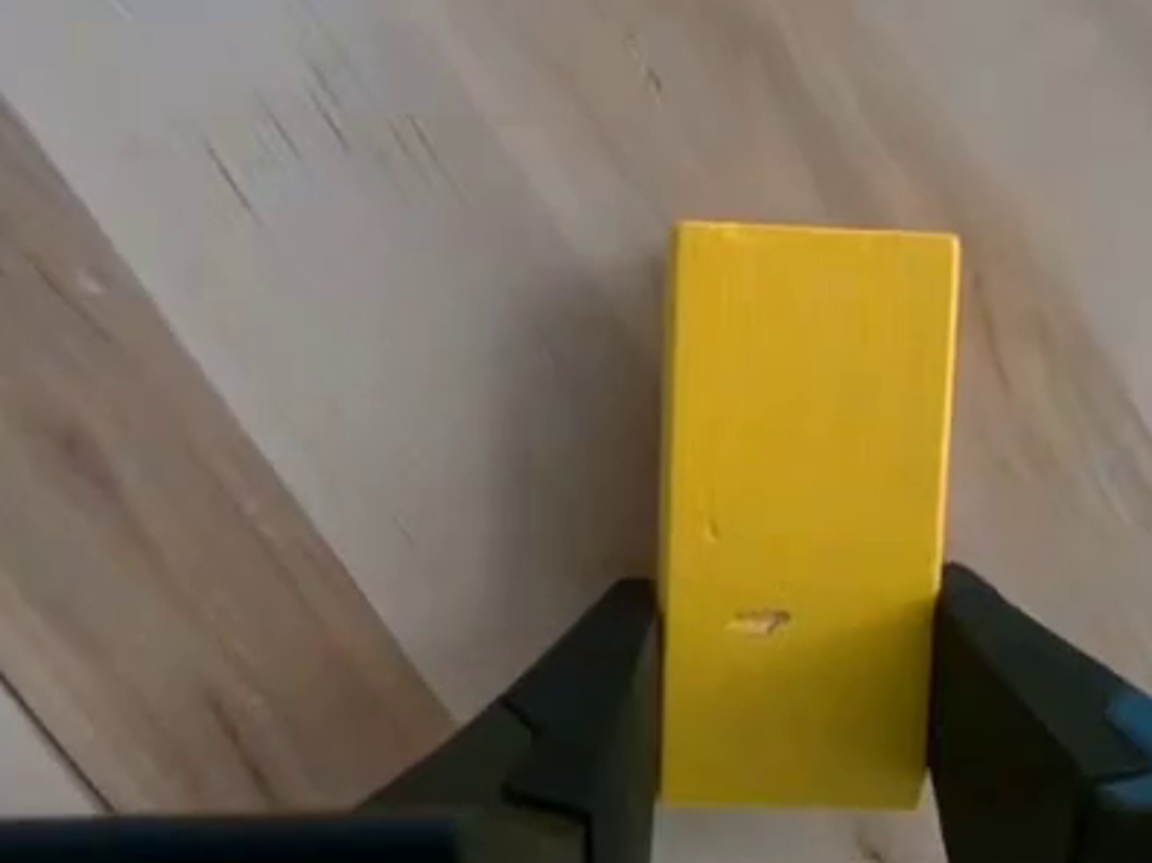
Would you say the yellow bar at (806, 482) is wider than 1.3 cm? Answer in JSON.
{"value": true}
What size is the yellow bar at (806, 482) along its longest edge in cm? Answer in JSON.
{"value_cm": 5.7}
